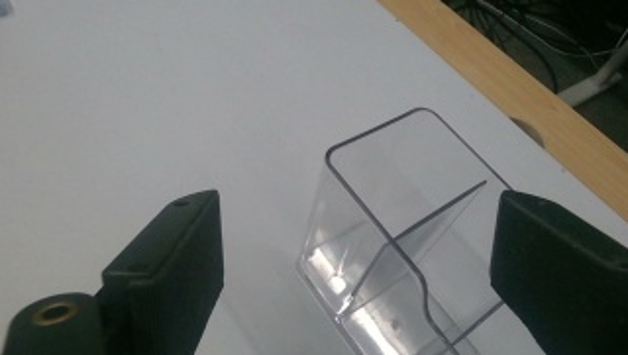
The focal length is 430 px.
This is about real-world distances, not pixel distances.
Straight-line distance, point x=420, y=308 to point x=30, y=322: 13 centimetres.
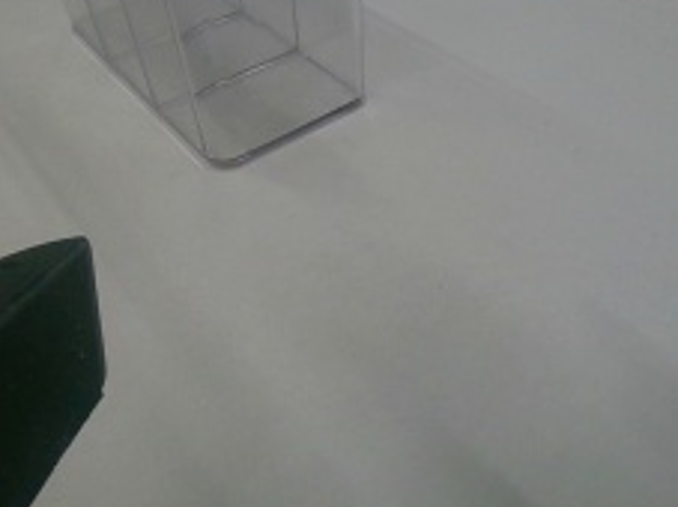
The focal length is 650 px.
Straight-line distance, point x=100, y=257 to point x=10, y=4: 18 centimetres.
